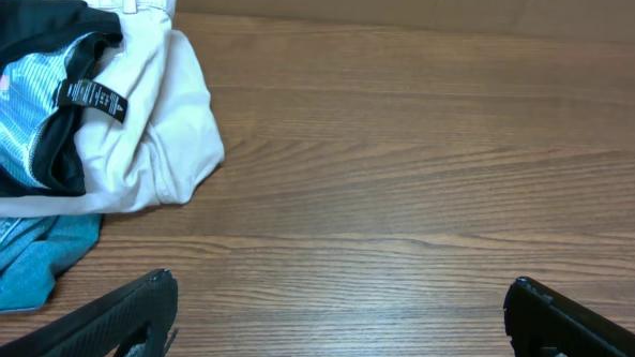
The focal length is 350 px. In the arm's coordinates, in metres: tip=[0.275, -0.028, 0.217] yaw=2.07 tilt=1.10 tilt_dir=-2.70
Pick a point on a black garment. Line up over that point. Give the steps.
Black garment: at (44, 24)
Spot straight below the gripper: below the picture
Gap right in the picture ≈ -0.256 m
Gap up in the picture ≈ 0.252 m
Picture right, in the arm's axes = (cos(yaw), sin(yaw)) = (cos(2.07), sin(2.07)) = (-0.479, 0.878)
Picture up, in the arm's axes = (-sin(yaw), cos(yaw)) = (-0.878, -0.479)
Move = gap right × picture right + gap up × picture up = -0.256 × (-0.479, 0.878) + 0.252 × (-0.878, -0.479) = (-0.099, -0.345) m
Target = tip + move = (0.275, -0.028) + (-0.099, -0.345) = (0.176, -0.373) m
Distance to move = √((-0.099)² + (-0.345)²) = 0.359 m
Already lined up (within 0.02 m)? 0.359 ≥ 0.02, so no
